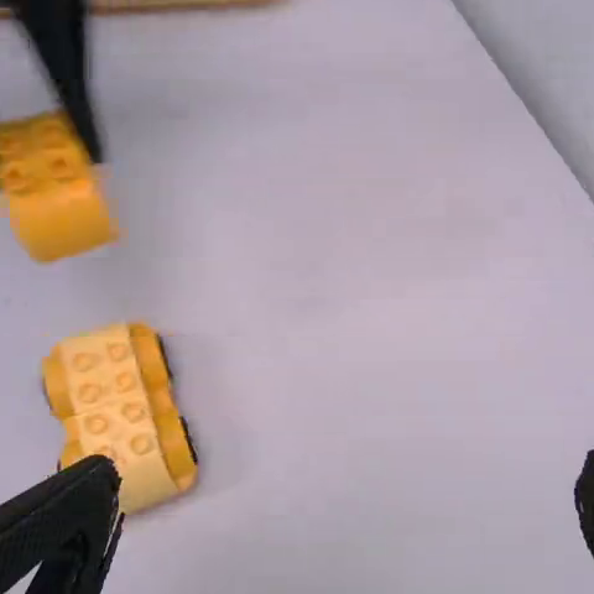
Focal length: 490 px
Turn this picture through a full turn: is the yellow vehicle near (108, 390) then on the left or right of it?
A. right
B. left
B
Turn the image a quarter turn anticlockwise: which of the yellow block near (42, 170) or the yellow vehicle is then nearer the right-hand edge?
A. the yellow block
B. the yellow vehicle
B
